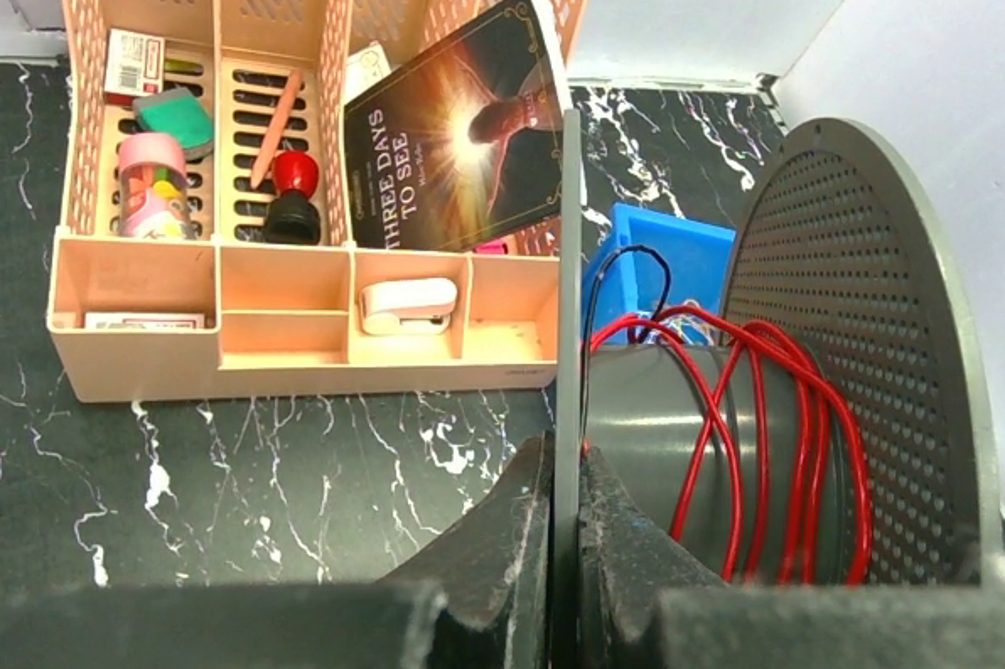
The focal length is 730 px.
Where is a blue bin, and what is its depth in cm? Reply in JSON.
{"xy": [695, 243], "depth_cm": 58.7}
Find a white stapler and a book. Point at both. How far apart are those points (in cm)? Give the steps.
White stapler: at (407, 307), depth ≈ 51.1 cm
Book: at (456, 122), depth ≈ 50.5 cm
Difference across the image ≈ 13.3 cm
Depth difference = 51.1 − 50.5 = 0.6 cm
Total distance = √(difference across the image² + depth difference²) = √(13.3² + 0.6²) = 13.3 cm
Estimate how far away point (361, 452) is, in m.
0.507
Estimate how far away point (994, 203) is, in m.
0.733
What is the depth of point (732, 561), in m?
0.166
